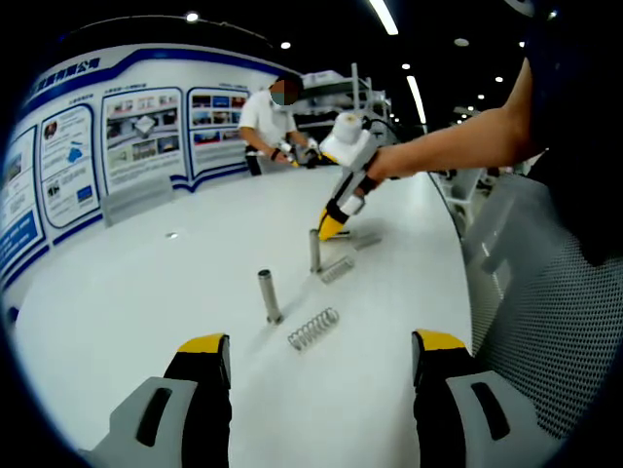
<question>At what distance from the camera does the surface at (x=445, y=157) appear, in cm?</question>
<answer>23.5 centimeters</answer>
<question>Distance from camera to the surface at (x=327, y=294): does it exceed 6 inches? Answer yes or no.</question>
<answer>Yes</answer>
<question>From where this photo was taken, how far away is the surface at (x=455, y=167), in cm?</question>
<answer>24.3 centimeters</answer>
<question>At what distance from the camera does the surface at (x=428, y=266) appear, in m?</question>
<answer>0.263 meters</answer>
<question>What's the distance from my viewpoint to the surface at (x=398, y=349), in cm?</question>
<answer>15.2 centimeters</answer>
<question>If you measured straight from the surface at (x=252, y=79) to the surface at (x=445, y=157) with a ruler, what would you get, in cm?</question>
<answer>303.8 centimeters</answer>
